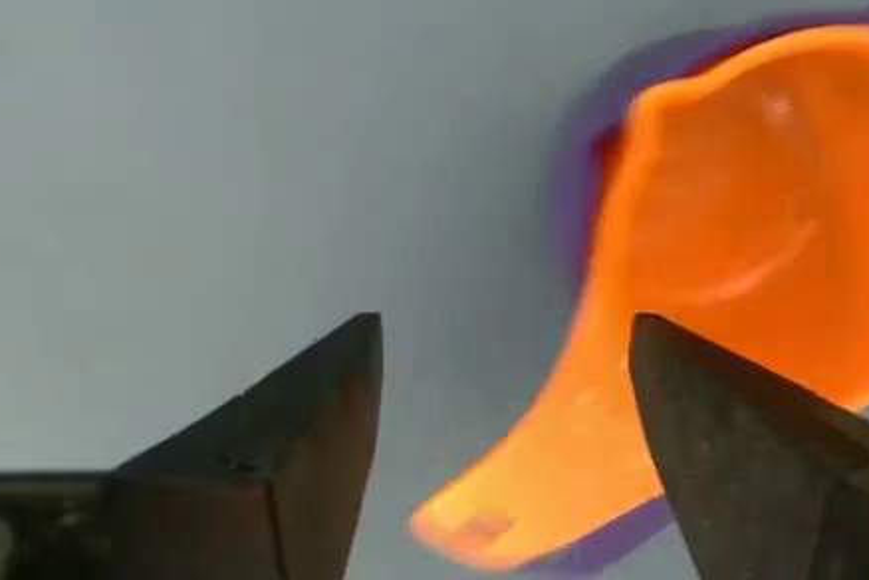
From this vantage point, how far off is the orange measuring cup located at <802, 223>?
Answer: 6.7 in
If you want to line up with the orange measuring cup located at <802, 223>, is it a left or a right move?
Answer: right
